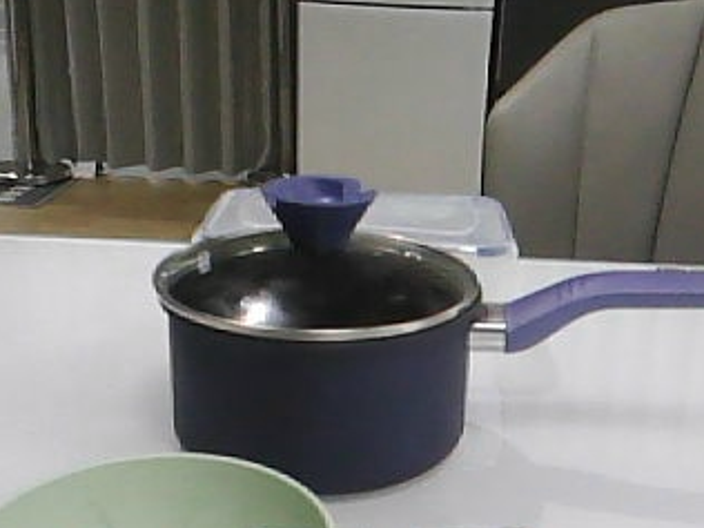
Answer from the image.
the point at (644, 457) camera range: 595 mm
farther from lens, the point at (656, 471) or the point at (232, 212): the point at (232, 212)
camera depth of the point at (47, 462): 579 mm
